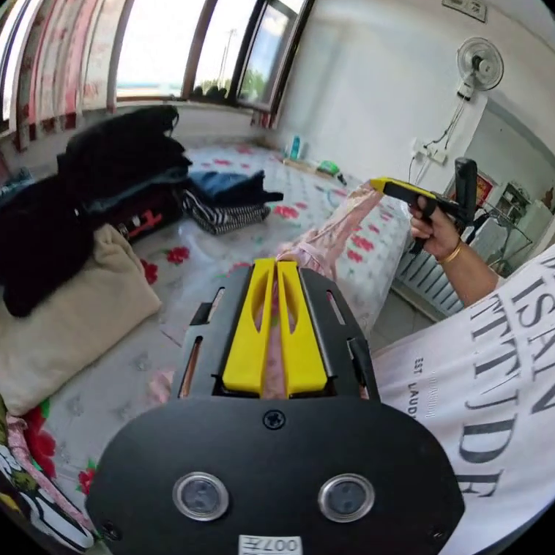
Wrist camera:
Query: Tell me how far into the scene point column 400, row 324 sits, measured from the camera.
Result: 68.0 in
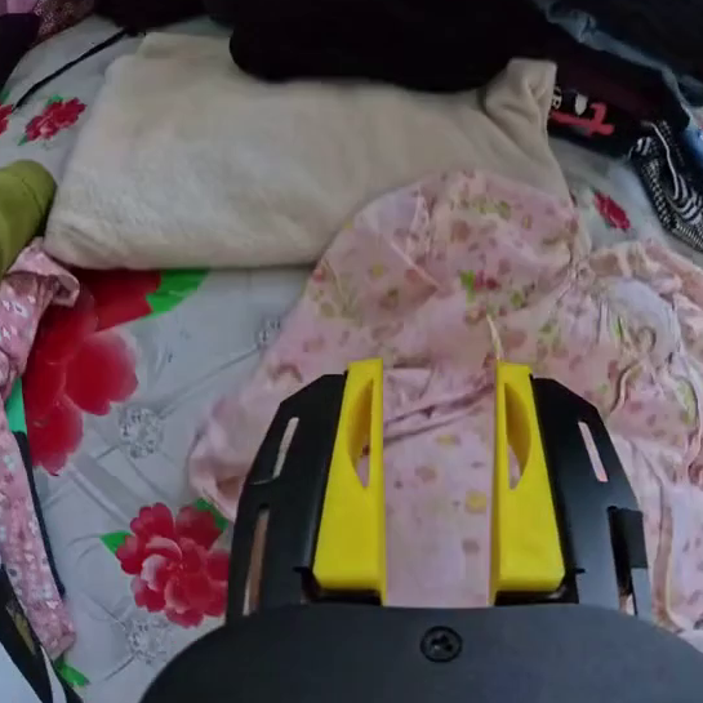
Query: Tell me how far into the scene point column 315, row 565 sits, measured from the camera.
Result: 2.5 in
